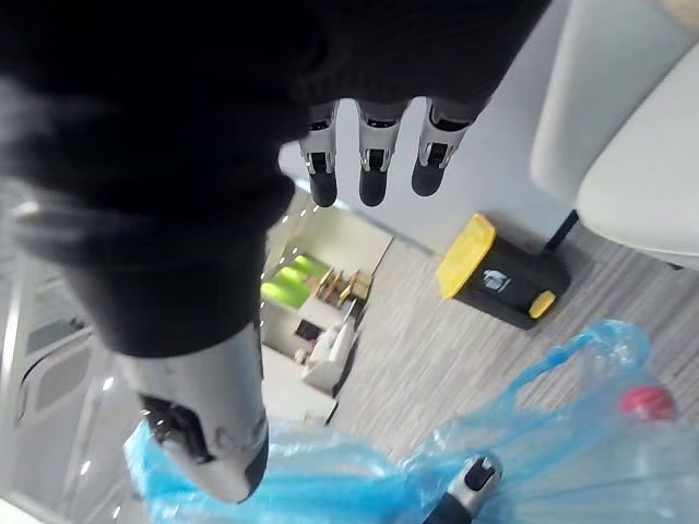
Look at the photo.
Need the farther of pixel (670, 81) and pixel (244, 337) from the camera.
Pixel (670, 81)
Based on this photo, what's the distance between pixel (670, 81) and pixel (239, 444) (mm)?
Approximately 1143 millimetres
How far off is pixel (596, 32) from whoever took this picture (mm)?
Approximately 776 millimetres
Compared to pixel (204, 331), how much farther from the lens is pixel (622, 157) (mm)?
Approximately 708 millimetres
pixel (223, 249) or pixel (239, 444) nearer to camera
Pixel (223, 249)
Please compute the straight-line distance between pixel (204, 331) and pixel (223, 249). Measure in mm.
Approximately 20 millimetres
